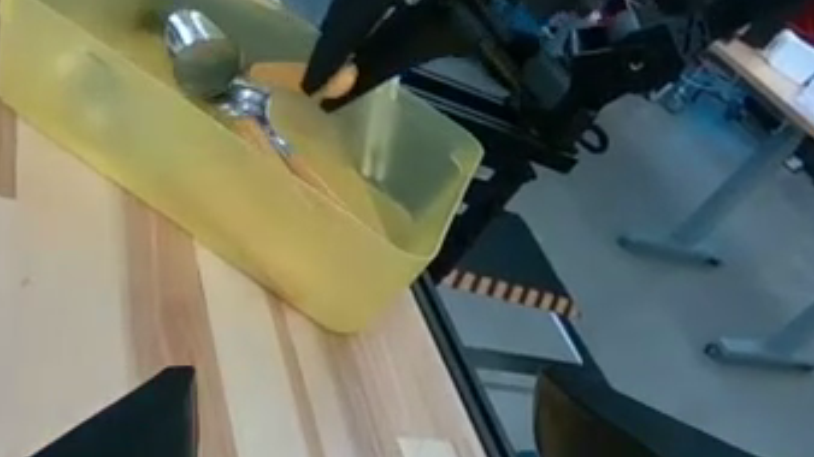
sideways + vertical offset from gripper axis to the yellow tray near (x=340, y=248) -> right: 0.4 inches, down: 2.5 inches
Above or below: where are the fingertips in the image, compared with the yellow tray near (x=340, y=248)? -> below
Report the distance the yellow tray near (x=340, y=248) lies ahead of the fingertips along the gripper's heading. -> roughly 10.2 inches
